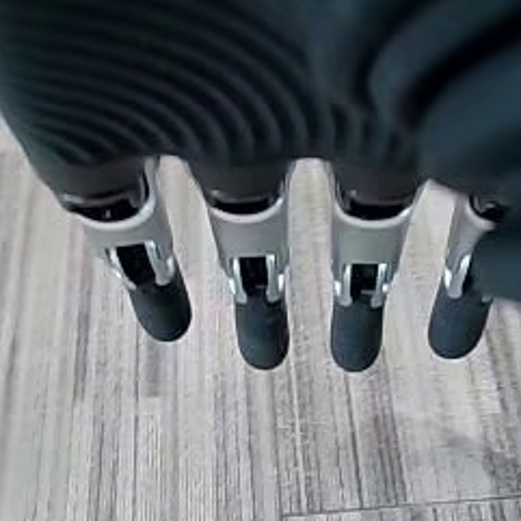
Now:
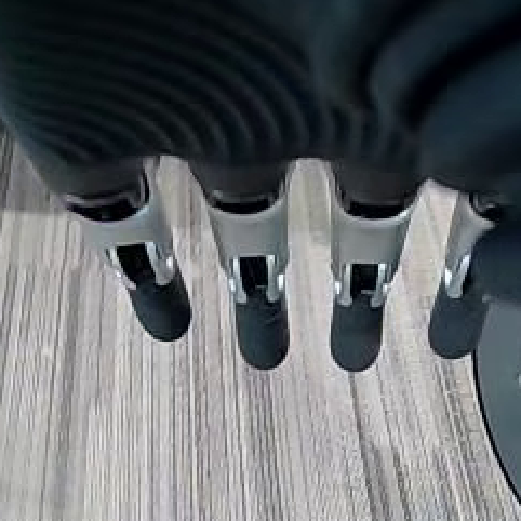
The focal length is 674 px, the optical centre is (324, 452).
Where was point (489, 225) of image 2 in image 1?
on the gripper
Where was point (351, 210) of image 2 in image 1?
on the gripper
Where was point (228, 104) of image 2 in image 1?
on the gripper
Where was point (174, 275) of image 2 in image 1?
on the gripper
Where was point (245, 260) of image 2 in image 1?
on the gripper
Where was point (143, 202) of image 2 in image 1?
on the gripper
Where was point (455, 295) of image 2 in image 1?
on the gripper
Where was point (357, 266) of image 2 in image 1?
on the gripper
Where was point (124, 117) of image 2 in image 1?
on the gripper
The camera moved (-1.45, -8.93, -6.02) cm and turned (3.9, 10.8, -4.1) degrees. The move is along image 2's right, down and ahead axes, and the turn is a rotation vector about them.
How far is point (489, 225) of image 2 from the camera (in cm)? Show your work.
In image 1: it moves with the camera, so can't triangulate
Depth ≈ 7.9 cm
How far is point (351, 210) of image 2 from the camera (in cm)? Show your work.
In image 1: it moves with the camera, so can't triangulate
Depth ≈ 11.1 cm
